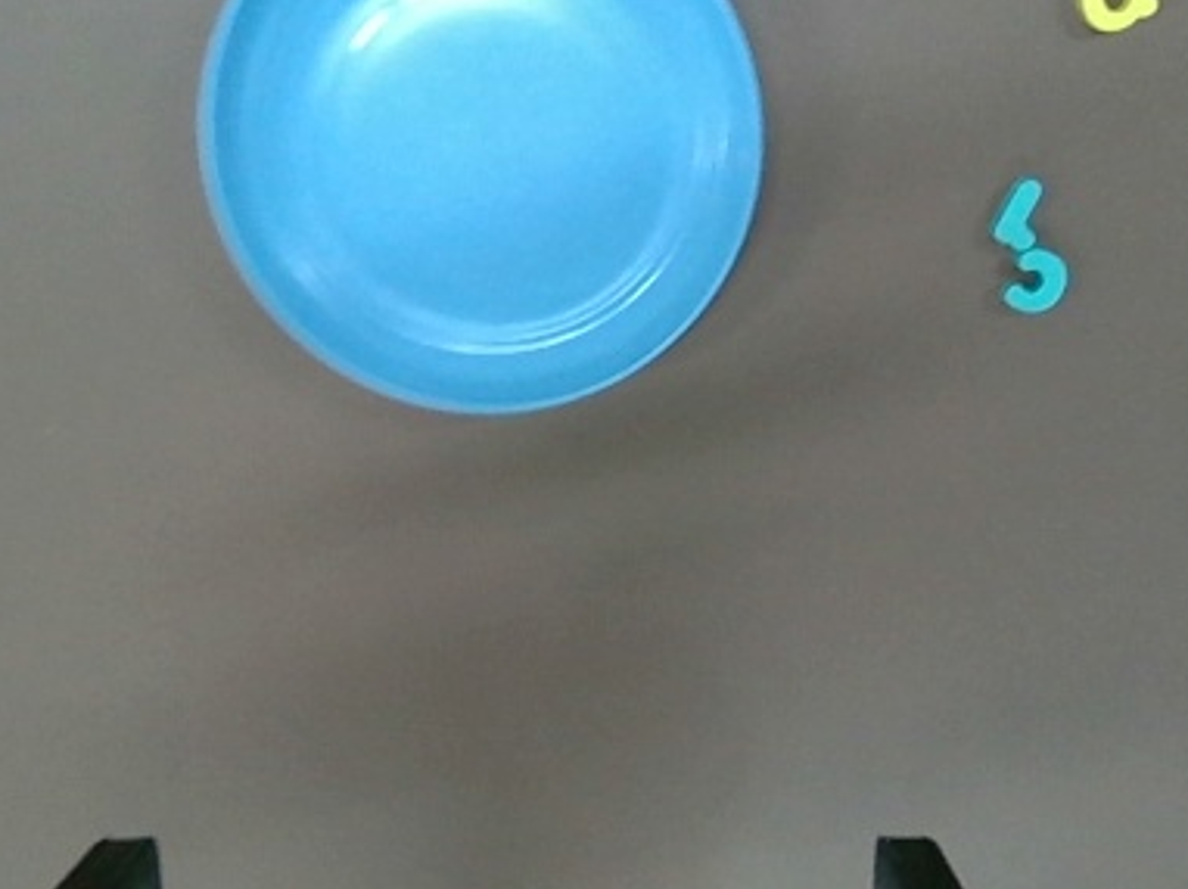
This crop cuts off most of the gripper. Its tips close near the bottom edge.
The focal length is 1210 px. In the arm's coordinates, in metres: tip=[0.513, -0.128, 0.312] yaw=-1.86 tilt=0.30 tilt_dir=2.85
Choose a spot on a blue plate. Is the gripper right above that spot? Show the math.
Blue plate: at (480, 132)
Where the gripper would land: (568, 258)
Offset right in the image ≈ -0.031 m
Offset up in the image ≈ 0.047 m
Image right, in the arm's axes = (cos(yaw), sin(yaw)) = (cos(-1.86), sin(-1.86)) = (-0.285, -0.958)
Image up, in the arm's axes = (-sin(yaw), cos(yaw)) = (0.958, -0.285)
Move = offset right × image right + offset up × image up = -0.031 × (-0.285, -0.958) + 0.047 × (0.958, -0.285) = (0.054, 0.016) m
Target = tip + move = (0.513, -0.128) + (0.054, 0.016) = (0.567, -0.112) m
Distance to move = √(0.054² + 0.016²) = 0.056 m
Lined up (within 0.02 m)? 0.056 ≥ 0.02, so no
